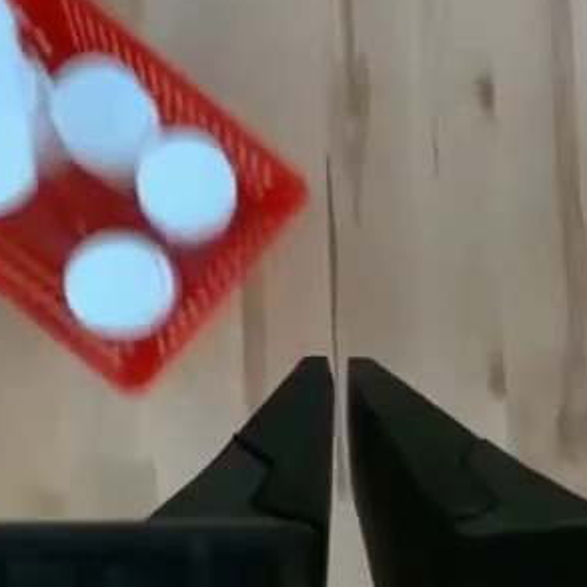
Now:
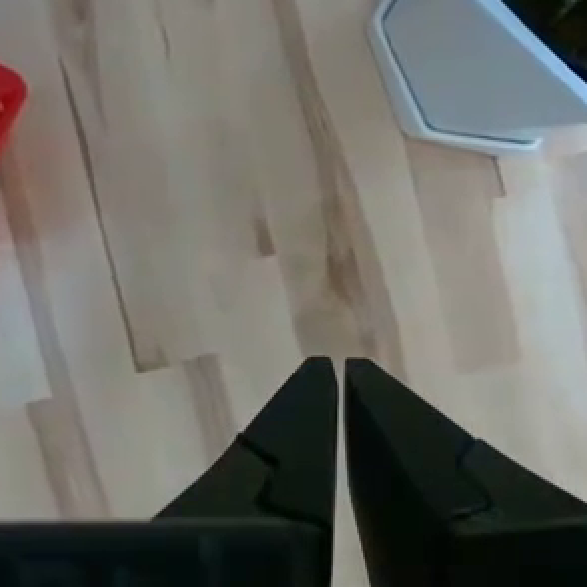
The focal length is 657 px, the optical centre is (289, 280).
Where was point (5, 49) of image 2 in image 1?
[276, 134]
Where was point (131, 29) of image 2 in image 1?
[404, 133]
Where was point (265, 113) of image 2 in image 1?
[524, 244]
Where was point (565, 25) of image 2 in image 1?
out of view
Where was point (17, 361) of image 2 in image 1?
hidden
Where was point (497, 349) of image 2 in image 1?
out of view
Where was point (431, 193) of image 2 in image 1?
out of view
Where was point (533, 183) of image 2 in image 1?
out of view
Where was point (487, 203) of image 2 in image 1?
out of view
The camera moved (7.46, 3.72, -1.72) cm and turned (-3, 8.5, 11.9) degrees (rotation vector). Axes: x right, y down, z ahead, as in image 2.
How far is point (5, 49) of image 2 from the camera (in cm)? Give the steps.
Match in image 1: (276, 134)
Lens distortion: small
With the camera's turn undone = (276, 134) rotated by (3, -8.5, -11.9) degrees = (143, 111)
Shift in x = 143 - 5 = 138 px
Pixels from centre = 143 - 289 = -146 px
Depth = (focal length × move right - pixels from centre × move ahead) / shift = (657 × 7.46 - (-146) × (-1.72)) / 138 = (4901.22 - 251.12) / 138 = 4650.1 / 138 = 33.7 cm
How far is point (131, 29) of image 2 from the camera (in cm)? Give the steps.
Match in image 1: (404, 133)
Lens distortion: small
With the camera's turn undone = (404, 133) rotated by (3, -8.5, -11.9) degrees = (271, 88)
Shift in x = 271 - 131 = 140 px
Pixels from centre = 271 - 289 = -18 px
Depth = (focal length × move right - pixels from centre × move ahead) / shift = (657 × 7.46 - (-18) × (-1.72)) / 140 = (4901.22 - 30.96) / 140 = 4870.26 / 140 = 34.8 cm
